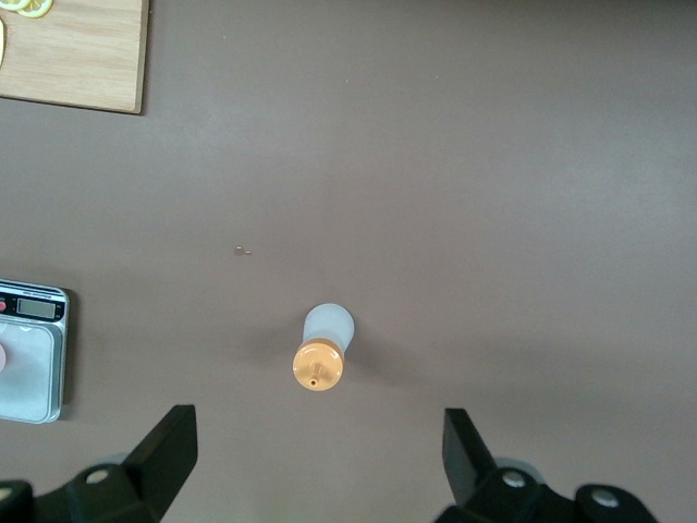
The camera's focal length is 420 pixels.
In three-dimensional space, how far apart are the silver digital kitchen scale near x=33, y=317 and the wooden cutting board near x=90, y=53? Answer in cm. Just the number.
37.7

